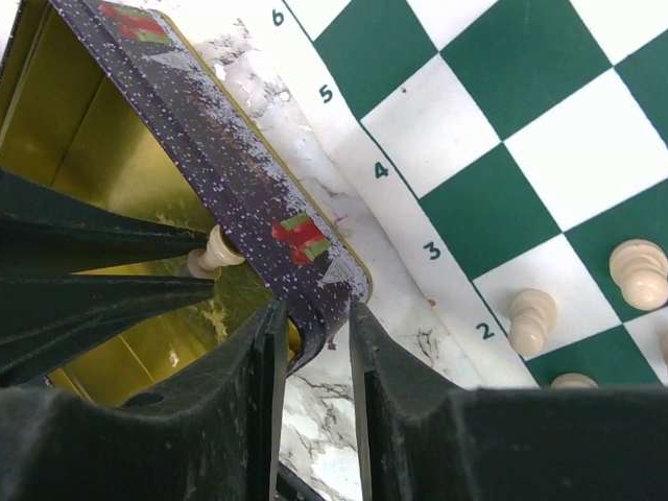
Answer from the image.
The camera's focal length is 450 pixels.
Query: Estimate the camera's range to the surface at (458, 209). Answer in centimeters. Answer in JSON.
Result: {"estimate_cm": 16.6}
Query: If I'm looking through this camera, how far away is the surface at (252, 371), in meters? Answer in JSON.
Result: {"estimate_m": 0.092}
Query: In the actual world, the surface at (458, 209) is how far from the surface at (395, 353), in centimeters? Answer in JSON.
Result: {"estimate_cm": 8.5}
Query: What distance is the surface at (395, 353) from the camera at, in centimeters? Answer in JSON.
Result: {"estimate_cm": 9.7}
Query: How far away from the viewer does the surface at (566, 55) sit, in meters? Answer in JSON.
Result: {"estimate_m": 0.138}
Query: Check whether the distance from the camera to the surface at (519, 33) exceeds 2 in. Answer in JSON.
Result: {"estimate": true}
